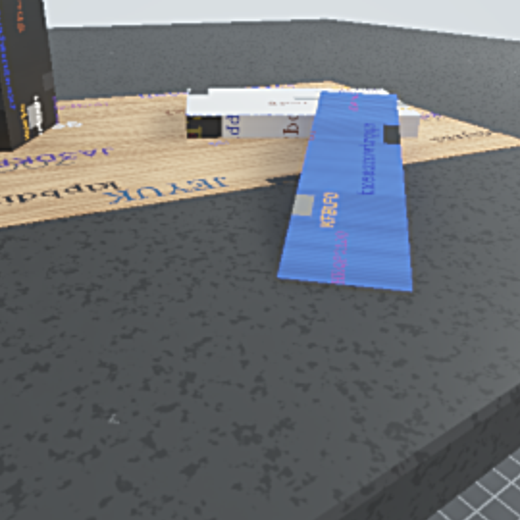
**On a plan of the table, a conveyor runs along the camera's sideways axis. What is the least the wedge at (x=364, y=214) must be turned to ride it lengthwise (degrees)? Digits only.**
80

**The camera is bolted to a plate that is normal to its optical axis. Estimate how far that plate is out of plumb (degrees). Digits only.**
28

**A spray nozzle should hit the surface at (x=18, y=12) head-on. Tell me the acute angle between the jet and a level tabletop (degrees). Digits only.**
0

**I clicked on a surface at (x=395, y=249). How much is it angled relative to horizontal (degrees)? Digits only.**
10

